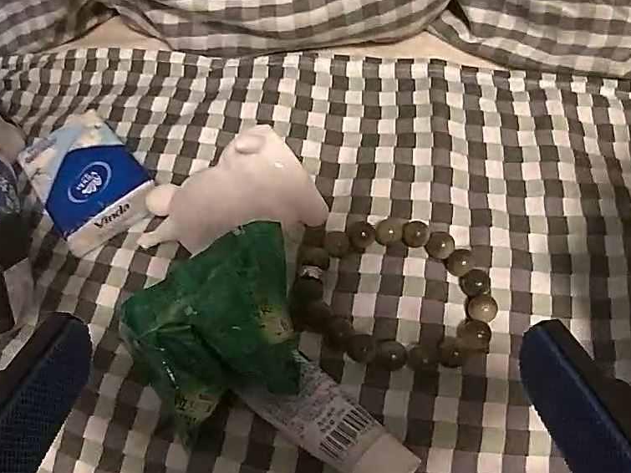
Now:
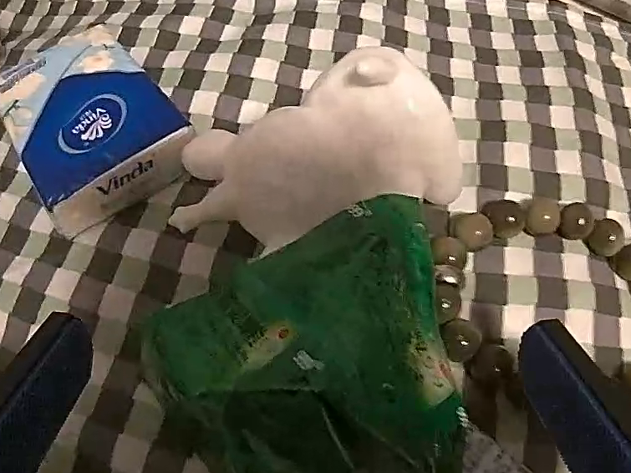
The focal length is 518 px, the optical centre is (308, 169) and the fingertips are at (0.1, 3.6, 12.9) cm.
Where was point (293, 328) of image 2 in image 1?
[191, 297]
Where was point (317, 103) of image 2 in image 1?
[221, 165]
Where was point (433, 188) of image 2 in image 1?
[303, 215]
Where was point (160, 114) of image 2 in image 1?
[133, 174]
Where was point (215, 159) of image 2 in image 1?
[165, 202]
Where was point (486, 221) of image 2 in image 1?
[345, 235]
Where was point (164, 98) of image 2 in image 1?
[136, 162]
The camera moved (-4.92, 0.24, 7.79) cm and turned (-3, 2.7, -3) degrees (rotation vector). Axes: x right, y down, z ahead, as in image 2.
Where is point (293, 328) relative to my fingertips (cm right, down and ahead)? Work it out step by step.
Match in image 1: (191, 297)
Lens distortion: small
Without the rotation = (191, 297) rotated by (3, -2.7, 3) degrees = (161, 263)
Disparity in x = 161 - 293 = -132 px
Pixels from centre = 161 - 308 = -147 px
Depth = (focal length * move right - pixels from centre * move ahead) / disparity = (518 * (-4.92) - (-147) * 7.79) / (-132) = (-2548.56 - (-1145.13)) / (-132) = -1403.43 / (-132) = 10.6 cm
Right of the camera = (x - centre x) * depth / focal length = (293 - 308) * 10.6 / 518 = -0.3 cm
Down from the camera = (y - centre y) * depth / focal length = (328 - 169) * 10.6 / 518 = 3.3 cm
Offset = (right, down, depth) - fingertips = (-0.3, 3.3, 10.6) - (0.1, 3.6, 12.9) = (-0.4, -0.3, -2.3) cm
Would the fingertips close on that exact spot? yes
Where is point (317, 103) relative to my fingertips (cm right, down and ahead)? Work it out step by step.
Match in image 1: (221, 165)
Lens distortion: small
Without the rotation = (221, 165) rotated by (3, -2.7, 3) degrees = (197, 132)
Disparity in x = 197 - 317 = -120 px
Pixels from centre = 197 - 308 = -111 px
Depth = (focal length * move right - pixels from centre * move ahead) / disparity = (518 * (-4.92) - (-111) * 7.79) / (-120) = (-2548.56 - (-864.69)) / (-120) = -1683.87 / (-120) = 14.0 cm
Right of the camera = (x - centre x) * depth / focal length = (317 - 308) * 14.0 / 518 = 0.2 cm
Down from the camera = (y - centre y) * depth / focal length = (103 - 169) * 14.0 / 518 = -1.8 cm
Offset = (right, down, depth) - fingertips = (0.2, -1.8, 14.0) - (0.1, 3.6, 12.9) = (0.1, -5.4, 1.1) cm
Would the fingertips close on that exact spot? no
